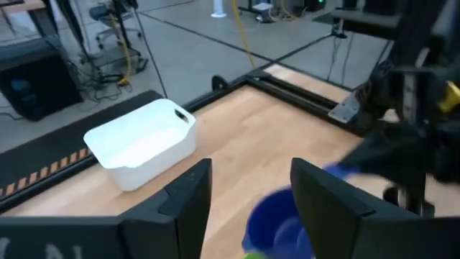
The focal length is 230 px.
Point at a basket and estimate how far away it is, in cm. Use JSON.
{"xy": [144, 144], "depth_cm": 53.5}
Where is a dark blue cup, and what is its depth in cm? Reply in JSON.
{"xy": [277, 223], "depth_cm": 26.1}
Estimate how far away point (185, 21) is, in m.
4.139
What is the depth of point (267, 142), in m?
0.544
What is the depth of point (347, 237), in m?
0.064
